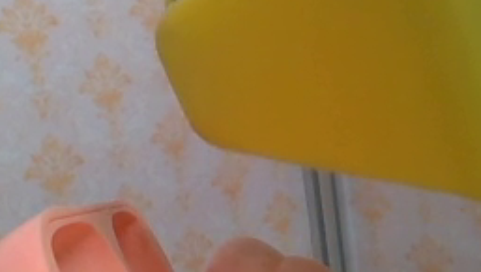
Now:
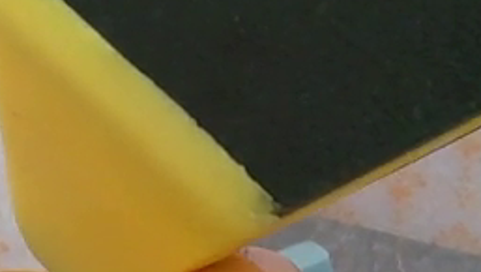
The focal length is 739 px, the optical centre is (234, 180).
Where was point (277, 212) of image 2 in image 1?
moved
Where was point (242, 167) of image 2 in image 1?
moved
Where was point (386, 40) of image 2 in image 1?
moved
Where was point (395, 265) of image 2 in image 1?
out of view
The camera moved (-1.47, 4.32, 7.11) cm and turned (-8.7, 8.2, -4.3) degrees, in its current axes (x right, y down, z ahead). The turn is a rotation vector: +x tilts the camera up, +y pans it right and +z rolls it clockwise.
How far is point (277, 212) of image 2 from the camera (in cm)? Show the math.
In image 1: it moved, so can't triangulate
Depth by eye ~ 5.8 cm
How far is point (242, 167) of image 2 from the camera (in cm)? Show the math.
In image 1: it moved, so can't triangulate
Depth by eye ~ 5.8 cm
